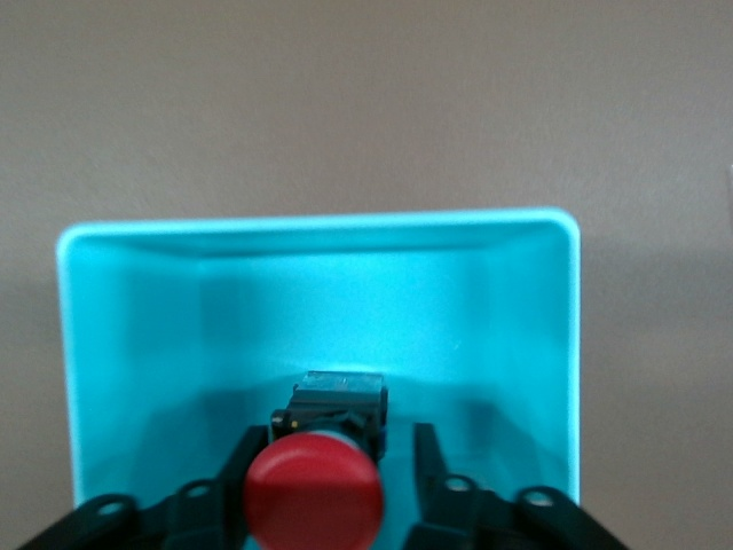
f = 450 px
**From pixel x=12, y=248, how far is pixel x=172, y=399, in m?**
0.105

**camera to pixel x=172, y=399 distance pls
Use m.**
0.169

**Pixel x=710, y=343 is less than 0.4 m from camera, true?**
Yes.

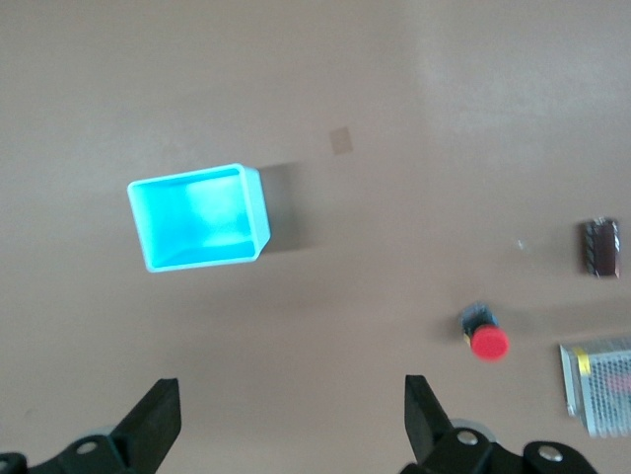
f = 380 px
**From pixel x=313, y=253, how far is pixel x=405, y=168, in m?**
0.155

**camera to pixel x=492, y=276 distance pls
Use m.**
0.459

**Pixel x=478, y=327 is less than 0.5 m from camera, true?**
Yes.

